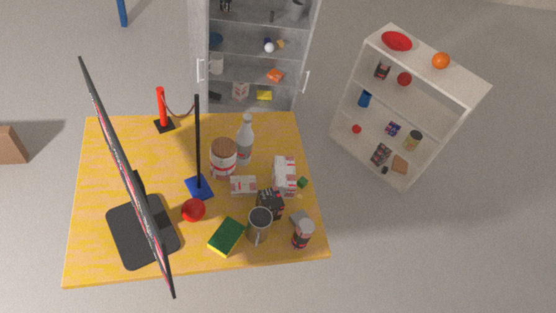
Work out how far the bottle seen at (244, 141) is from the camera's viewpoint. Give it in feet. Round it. 4
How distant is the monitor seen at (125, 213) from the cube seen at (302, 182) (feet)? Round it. 2
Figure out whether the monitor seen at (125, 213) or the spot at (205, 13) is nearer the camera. monitor seen at (125, 213)
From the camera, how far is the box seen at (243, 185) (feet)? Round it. 4
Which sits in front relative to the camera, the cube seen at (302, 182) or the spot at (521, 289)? cube seen at (302, 182)
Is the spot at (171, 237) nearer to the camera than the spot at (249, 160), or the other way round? spot at (171, 237)
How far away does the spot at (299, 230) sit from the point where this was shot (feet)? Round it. 4
